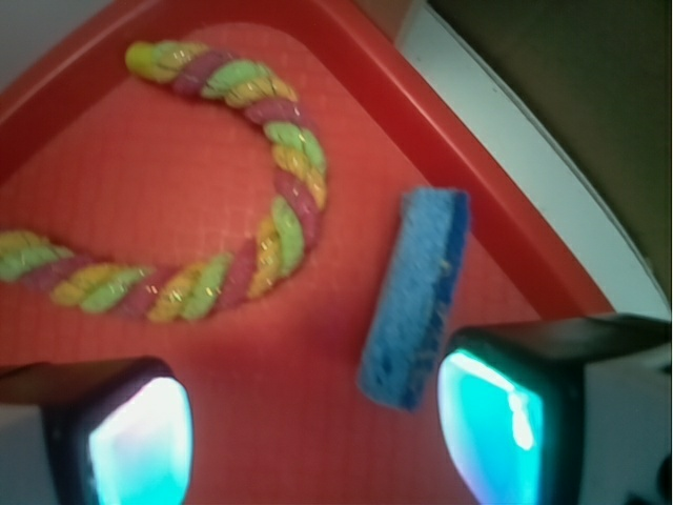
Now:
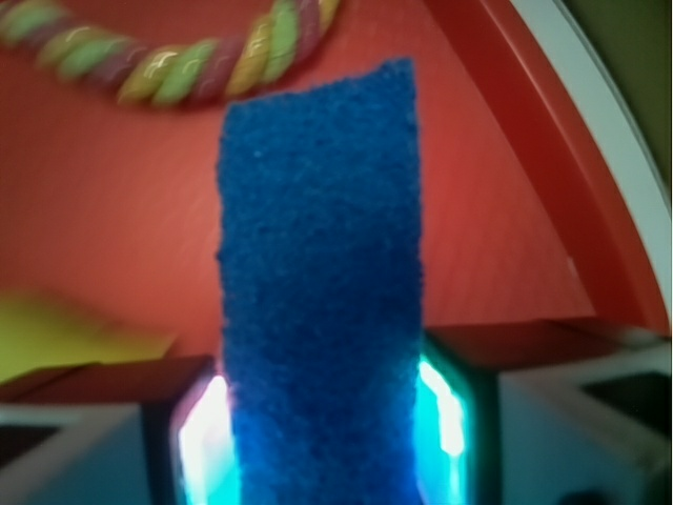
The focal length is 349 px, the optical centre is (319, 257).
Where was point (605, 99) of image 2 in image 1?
[581, 204]
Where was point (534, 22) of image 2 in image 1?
[507, 147]
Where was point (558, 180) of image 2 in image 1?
[558, 313]
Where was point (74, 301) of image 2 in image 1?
out of view
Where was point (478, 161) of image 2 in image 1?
[482, 303]
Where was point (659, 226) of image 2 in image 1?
[644, 307]
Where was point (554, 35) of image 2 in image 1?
[527, 154]
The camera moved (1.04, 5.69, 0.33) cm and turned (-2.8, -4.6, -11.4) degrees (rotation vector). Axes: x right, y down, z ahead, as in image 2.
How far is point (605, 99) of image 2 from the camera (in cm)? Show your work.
In image 1: (581, 204)
Lens distortion: too large to triangulate
Estimated depth: about 12.5 cm
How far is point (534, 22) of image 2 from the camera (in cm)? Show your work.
In image 1: (507, 147)
Lens distortion: too large to triangulate
Estimated depth: about 12.3 cm
